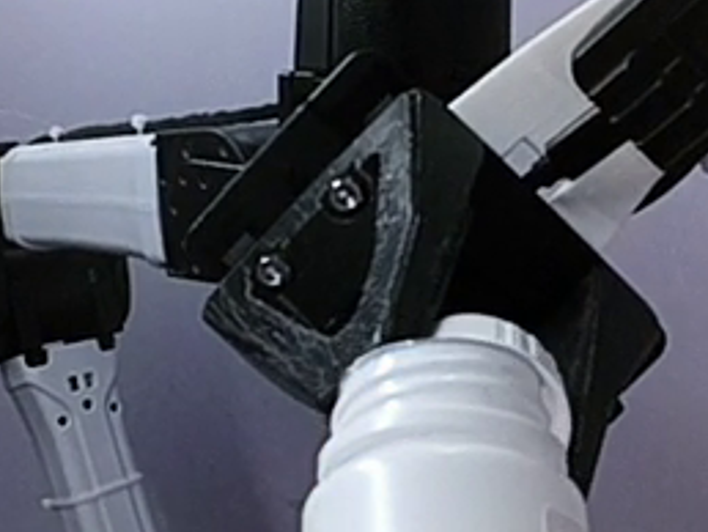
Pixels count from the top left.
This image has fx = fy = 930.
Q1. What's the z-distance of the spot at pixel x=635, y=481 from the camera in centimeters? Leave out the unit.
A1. 74.9

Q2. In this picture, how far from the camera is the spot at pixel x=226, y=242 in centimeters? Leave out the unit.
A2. 21.0

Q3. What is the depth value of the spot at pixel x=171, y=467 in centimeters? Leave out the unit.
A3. 74.3

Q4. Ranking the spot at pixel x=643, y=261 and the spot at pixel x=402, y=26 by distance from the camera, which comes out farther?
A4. spot at pixel x=643, y=261

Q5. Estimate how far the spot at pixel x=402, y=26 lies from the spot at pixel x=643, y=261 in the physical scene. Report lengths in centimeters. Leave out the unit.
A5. 51.0

